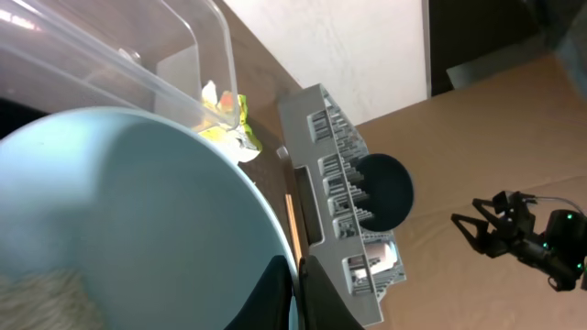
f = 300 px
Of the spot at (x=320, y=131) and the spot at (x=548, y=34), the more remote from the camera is the spot at (x=548, y=34).
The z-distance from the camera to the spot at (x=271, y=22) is 62.5 centimetres.
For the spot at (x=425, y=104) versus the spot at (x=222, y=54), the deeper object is the spot at (x=425, y=104).
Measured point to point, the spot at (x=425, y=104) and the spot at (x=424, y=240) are 50.2 centimetres apart.
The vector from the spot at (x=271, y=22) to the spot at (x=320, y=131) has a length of 25.7 centimetres.
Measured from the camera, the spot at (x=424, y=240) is 103.6 centimetres away.
